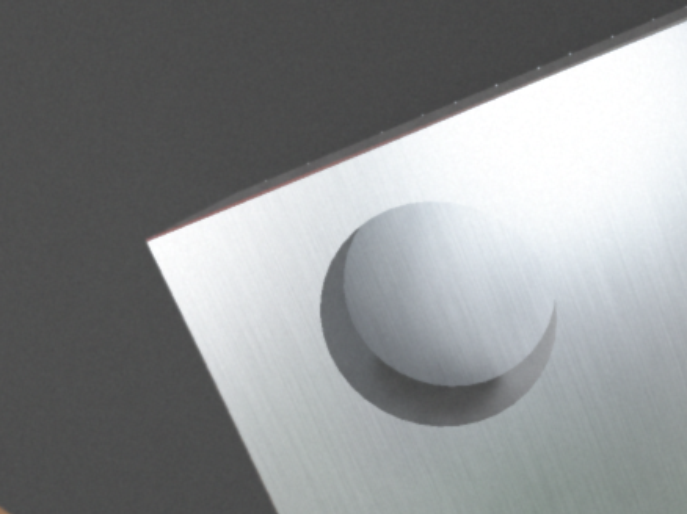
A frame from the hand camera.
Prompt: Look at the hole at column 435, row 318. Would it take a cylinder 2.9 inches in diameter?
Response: no

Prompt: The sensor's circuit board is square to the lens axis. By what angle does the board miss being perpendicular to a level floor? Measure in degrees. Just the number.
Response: 70

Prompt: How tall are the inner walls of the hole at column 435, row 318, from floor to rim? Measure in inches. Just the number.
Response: 0.6

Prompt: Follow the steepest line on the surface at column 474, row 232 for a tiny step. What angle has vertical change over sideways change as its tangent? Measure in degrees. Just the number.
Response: 0

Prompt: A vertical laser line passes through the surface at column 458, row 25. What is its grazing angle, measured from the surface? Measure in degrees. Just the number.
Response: 90

